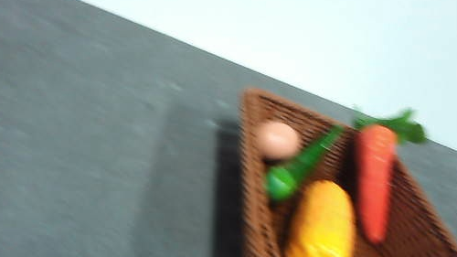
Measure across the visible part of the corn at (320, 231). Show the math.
True size ≈ 5.1 cm
Edges: (292, 228), (355, 236)
Size in pixels = √((355 - 292)² + (236 - 228)²) = 64 px
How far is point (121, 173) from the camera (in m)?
0.356
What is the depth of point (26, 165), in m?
0.316
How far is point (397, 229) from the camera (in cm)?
40.2
